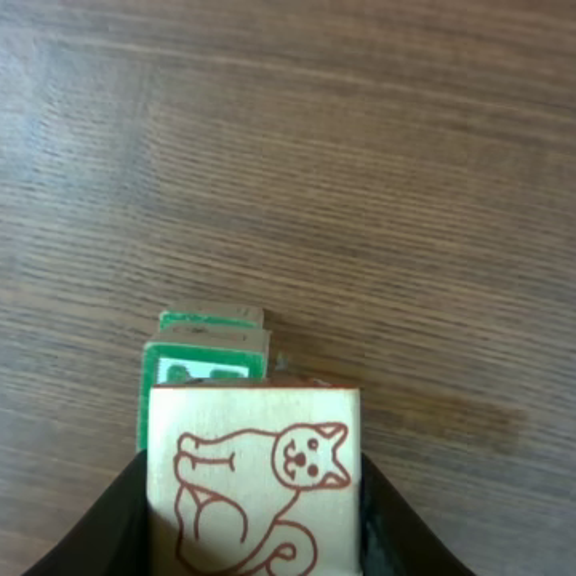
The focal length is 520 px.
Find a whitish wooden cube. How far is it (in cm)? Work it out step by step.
Position in the image: (253, 445)
Edges: (149, 478), (359, 478)
Size in pixels = 359 - 149 = 210 px
True size ≈ 3.1 cm
Distance = focal length * true size / size in pixels = 520 * 3.1 / 210 = 7.7 cm
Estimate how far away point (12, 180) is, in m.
0.19
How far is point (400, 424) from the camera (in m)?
0.19
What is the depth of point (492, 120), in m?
0.17
